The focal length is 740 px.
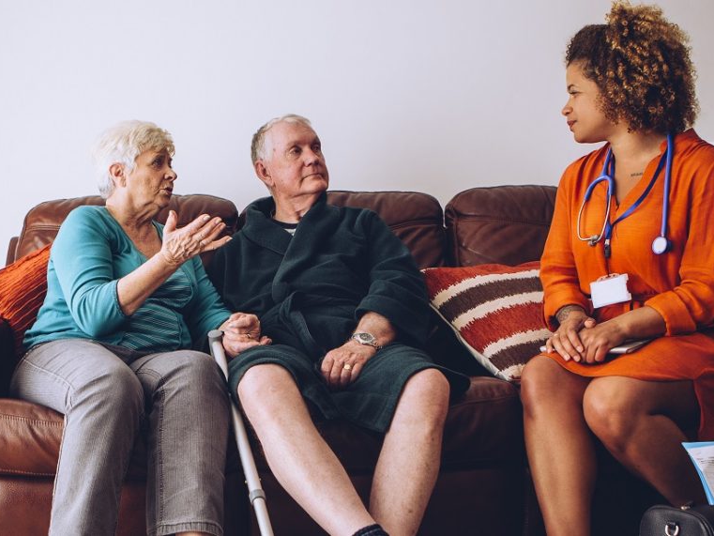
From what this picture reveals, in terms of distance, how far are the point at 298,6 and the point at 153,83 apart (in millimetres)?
614

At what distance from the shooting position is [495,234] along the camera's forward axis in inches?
96.4

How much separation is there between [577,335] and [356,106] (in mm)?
1468

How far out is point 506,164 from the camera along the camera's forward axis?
9.41 ft

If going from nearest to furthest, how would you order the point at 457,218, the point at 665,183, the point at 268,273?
the point at 665,183
the point at 268,273
the point at 457,218

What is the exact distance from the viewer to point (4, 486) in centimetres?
167

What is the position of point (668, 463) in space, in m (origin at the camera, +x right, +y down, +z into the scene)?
(0.64, 0.40, 1.50)

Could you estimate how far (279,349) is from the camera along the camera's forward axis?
1.76 metres

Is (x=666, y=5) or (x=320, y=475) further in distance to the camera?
(x=666, y=5)

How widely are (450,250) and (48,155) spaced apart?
4.95 feet

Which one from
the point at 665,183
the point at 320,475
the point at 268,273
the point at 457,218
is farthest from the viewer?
the point at 457,218

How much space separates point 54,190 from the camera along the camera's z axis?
276 centimetres

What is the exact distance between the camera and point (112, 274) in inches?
72.7

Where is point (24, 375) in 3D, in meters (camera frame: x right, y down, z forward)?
(-0.76, 0.25, 1.74)

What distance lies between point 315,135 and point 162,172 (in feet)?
1.63

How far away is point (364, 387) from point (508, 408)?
1.14 feet

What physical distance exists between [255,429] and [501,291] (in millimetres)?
895

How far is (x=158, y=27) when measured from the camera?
279 cm

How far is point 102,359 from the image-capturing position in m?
1.62

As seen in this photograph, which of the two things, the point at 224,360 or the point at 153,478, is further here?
the point at 224,360

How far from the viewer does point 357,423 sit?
1.64 meters

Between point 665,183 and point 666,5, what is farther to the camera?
point 666,5

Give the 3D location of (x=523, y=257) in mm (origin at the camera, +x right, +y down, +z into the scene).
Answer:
(549, -34, 2426)
